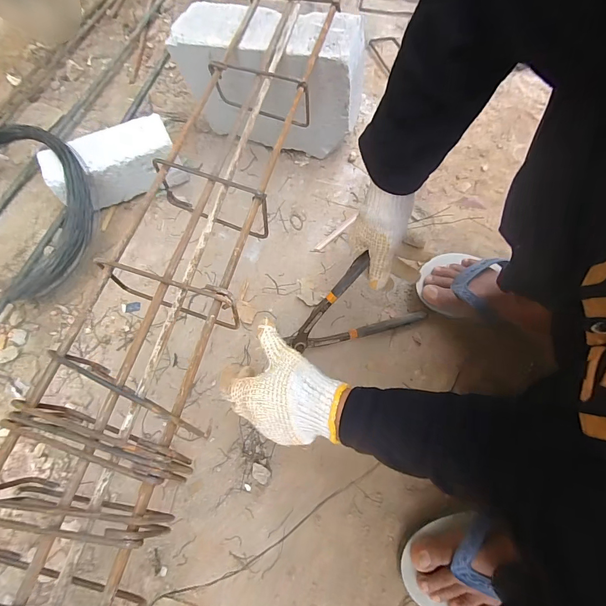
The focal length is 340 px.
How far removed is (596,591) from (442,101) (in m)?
0.386

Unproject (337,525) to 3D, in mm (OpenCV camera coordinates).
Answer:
(43, 277, 429)

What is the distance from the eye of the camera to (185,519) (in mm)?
423

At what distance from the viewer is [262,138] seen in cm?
64.7

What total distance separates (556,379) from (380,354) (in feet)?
0.709

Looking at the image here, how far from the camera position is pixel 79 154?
0.526m

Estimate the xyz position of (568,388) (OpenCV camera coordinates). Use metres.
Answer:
(0.260, 0.084, 0.338)

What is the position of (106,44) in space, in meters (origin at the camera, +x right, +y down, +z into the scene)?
(-0.444, -0.586, 0.776)

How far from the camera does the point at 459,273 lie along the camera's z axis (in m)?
0.511

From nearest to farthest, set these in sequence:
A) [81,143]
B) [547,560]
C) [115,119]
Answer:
[547,560] → [81,143] → [115,119]

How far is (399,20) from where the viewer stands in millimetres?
799

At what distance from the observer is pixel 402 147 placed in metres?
0.343

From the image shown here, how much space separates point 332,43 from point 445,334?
1.457 feet

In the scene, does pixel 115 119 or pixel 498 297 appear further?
pixel 115 119

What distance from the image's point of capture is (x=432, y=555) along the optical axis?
0.392 metres

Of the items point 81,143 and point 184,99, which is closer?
point 81,143

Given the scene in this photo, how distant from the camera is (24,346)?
50.2 centimetres

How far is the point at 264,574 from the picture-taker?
1.326 ft

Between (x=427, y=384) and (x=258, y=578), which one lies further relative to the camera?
(x=427, y=384)

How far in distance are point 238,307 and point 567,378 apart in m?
0.417

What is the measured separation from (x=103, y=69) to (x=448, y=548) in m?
1.051

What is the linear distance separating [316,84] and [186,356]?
0.445 meters

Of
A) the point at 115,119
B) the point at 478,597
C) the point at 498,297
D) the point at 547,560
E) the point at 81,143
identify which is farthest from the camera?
the point at 115,119
